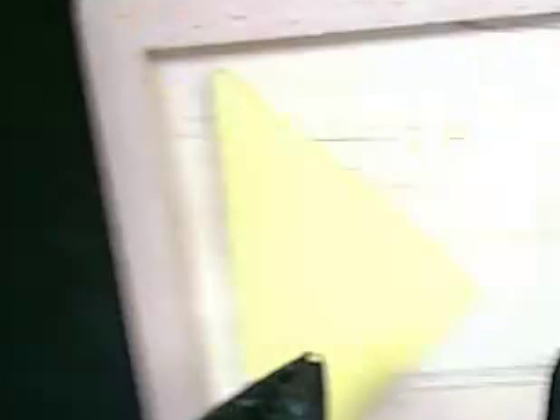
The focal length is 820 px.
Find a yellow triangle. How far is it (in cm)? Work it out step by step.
Location: (341, 277)
Endpoints: (236, 315), (355, 174)
Size in the image = √((355 − 236)² + (315 − 174)²) = 185 px
True size ≈ 4.0 cm
Depth = focal length × true size / size in the image = 820 × 4.0 / 185 = 17.7 cm
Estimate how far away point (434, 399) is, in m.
0.19
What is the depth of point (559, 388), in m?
0.12
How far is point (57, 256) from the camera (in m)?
0.17
